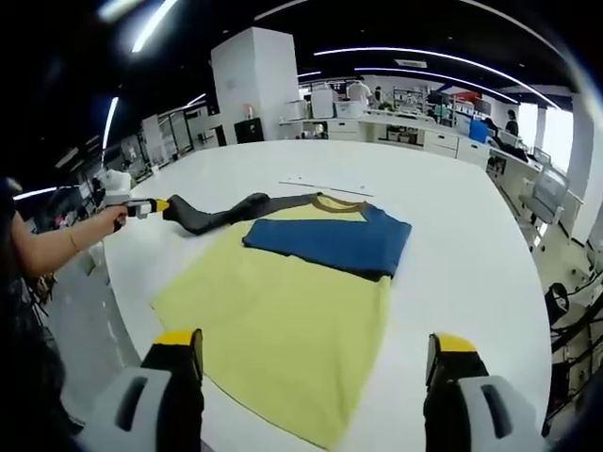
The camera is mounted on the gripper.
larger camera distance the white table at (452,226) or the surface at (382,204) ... the surface at (382,204)
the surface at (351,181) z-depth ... 22 in
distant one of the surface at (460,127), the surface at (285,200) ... the surface at (460,127)
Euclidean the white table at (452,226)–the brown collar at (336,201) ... 11 in
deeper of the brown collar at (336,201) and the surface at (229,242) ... the brown collar at (336,201)
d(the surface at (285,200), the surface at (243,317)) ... 13 in
